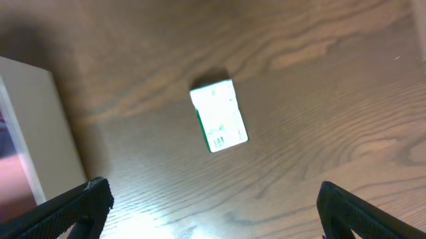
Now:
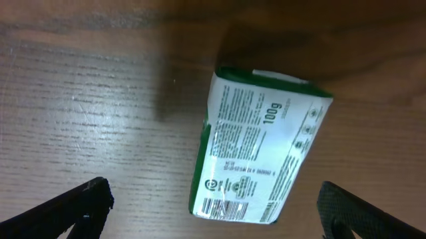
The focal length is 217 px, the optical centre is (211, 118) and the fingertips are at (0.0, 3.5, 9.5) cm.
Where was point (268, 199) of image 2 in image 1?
[236, 128]
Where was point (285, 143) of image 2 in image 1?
[226, 101]
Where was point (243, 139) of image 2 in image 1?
[210, 107]
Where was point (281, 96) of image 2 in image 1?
[213, 86]
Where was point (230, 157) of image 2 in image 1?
[210, 117]
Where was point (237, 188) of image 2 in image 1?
[221, 128]
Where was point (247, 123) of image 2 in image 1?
[208, 100]
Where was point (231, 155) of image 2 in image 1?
[210, 115]
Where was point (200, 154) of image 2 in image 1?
[199, 122]
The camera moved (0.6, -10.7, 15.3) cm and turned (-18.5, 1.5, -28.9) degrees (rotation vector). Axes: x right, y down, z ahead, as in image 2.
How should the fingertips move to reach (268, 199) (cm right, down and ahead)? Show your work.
In image 1: (236, 128)
Lens distortion: small
Corrected for the turn = (236, 128) rotated by (18.5, -1.5, 28.9) degrees = (241, 69)
Disparity in y = 69 − 199 = -130 px
Pixels from centre = 69 − 118 = -49 px
Depth = (focal length × move down − pixels from centre × move ahead) / disparity = (217 × (-10.7) − (-49) × 15.3) / (-130) = (-2321.9 − (-749.7)) / (-130) = -1572.2 / (-130) = 12.1 cm
Right of the camera = (x − centre x) × depth / focal length = (268 − 211) × 12.1 / 217 = 3.2 cm
Down from the camera = (y − centre y) × depth / focal length = (199 − 118) × 12.1 / 217 = 4.5 cm
Offset = (right, down, depth) − fingertips = (3.2, 4.5, 12.1) − (0.0, 3.5, 9.5) = (3.2, 1.0, 2.6) cm
If I closed now, would that point be between the fingertips? no
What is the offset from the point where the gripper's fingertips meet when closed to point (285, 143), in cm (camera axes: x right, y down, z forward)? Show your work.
In image 1: (226, 101)
Lens distortion: small
Corrected for the turn = (226, 101) rotated by (18.5, -1.5, 28.9) degrees = (246, 38)
Disparity in y = 38 − 143 = -105 px
Pixels from centre = 38 − 118 = -80 px
Depth = (focal length × move down − pixels from centre × move ahead) / disparity = (217 × (-10.7) − (-80) × 15.3) / (-105) = (-2321.9 − (-1224)) / (-105) = -1097.9 / (-105) = 10.5 cm
Right of the camera = (x − centre x) × depth / focal length = (285 − 211) × 10.5 / 217 = 3.6 cm
Down from the camera = (y − centre y) × depth / focal length = (143 − 118) × 10.5 / 217 = 1.2 cm
Offset = (right, down, depth) − fingertips = (3.6, 1.2, 10.5) − (0.0, 3.5, 9.5) = (3.6, -2.3, 1.0) cm
If I closed now, would that point be between the fingertips? no
